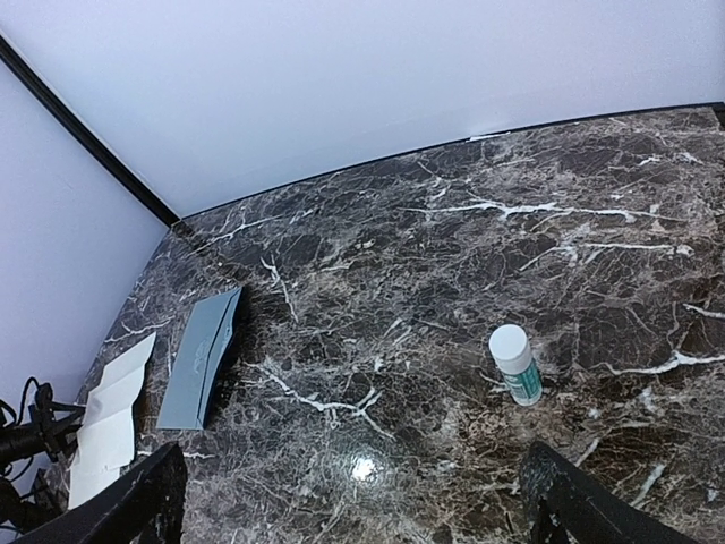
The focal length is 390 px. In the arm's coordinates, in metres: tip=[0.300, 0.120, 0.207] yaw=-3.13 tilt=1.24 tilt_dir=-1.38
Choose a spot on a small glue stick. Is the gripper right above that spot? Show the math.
Small glue stick: at (510, 346)
Where the gripper would land: (491, 519)
Gap right in the image ~ 0.042 m
Gap up in the image ~ 0.087 m
Image right, in the arm's axes = (cos(yaw), sin(yaw)) = (cos(-3.13), sin(-3.13)) = (-1.000, -0.012)
Image up, in the arm's axes = (-sin(yaw), cos(yaw)) = (0.012, -1.000)
Move = gap right * image right + gap up * image up = 0.042 * (-1.000, -0.012) + 0.087 * (0.012, -1.000) = (-0.041, -0.088) m
Target = tip + move = (0.300, 0.120) + (-0.041, -0.088) = (0.259, 0.032) m
Distance to move = sqrt((-0.041)**2 + (-0.088)**2) = 0.097 m
Lined up (within 0.02 m)? 0.097 >= 0.02, so no
